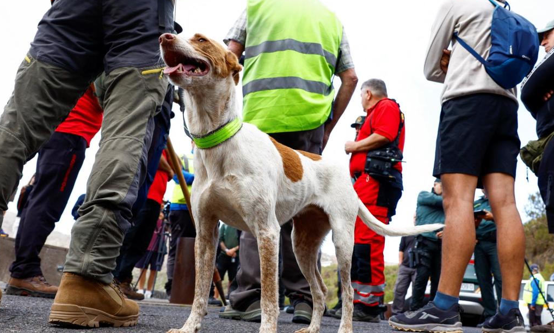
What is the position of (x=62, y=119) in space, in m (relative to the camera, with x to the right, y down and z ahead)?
(-1.24, -0.27, 2.81)

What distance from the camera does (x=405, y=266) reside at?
9730 mm

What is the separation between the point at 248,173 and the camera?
2437mm

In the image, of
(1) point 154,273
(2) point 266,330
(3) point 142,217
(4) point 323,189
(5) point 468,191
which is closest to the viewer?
(2) point 266,330

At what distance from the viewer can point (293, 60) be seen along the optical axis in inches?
150

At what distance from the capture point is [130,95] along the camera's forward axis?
8.49 ft

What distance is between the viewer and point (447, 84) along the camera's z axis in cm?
398

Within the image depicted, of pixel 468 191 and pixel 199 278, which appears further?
pixel 468 191

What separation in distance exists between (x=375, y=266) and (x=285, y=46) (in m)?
2.55

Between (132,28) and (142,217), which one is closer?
(132,28)

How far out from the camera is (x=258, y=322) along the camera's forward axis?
3726mm

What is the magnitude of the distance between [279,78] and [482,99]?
154cm

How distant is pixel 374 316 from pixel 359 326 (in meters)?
1.07

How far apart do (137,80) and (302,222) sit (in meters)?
1.42

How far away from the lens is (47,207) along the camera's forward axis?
4224mm

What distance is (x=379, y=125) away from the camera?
18.0 ft

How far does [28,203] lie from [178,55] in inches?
104

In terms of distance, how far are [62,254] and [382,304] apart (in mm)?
5450

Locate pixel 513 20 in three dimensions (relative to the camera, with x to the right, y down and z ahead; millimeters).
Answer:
(1845, -1135, 3859)

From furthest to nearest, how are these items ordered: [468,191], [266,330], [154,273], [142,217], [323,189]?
[154,273] → [142,217] → [468,191] → [323,189] → [266,330]

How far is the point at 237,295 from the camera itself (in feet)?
12.4

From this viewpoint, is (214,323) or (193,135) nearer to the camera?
(193,135)

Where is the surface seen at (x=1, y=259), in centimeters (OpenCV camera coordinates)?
(-423, 143, 751)
